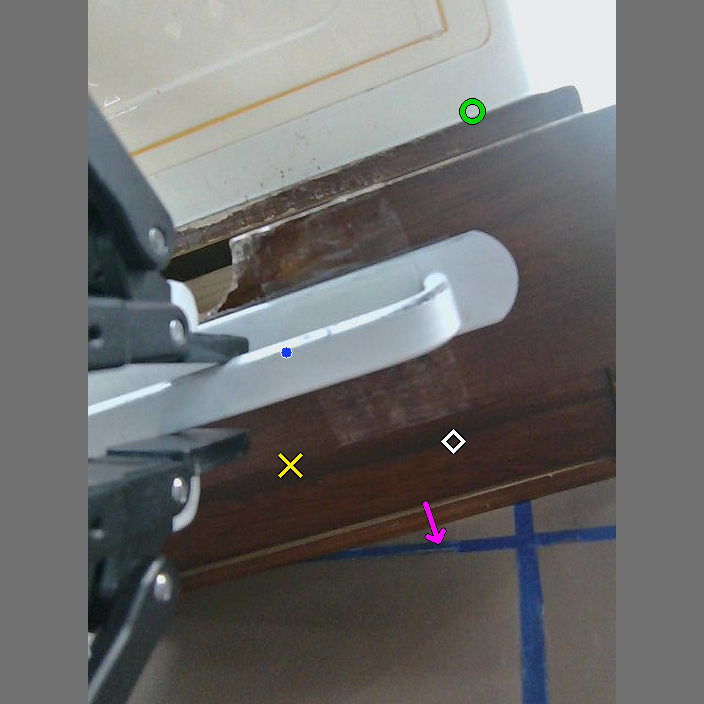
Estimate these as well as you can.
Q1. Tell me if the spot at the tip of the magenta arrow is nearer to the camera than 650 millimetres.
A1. yes

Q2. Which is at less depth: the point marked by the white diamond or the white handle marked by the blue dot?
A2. the white handle marked by the blue dot

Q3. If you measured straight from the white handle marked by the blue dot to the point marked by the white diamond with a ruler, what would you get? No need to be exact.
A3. 177 millimetres

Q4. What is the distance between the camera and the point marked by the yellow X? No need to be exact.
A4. 292 millimetres

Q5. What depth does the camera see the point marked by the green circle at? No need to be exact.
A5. 239 millimetres

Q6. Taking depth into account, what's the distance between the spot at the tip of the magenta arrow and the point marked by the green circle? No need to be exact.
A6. 222 millimetres

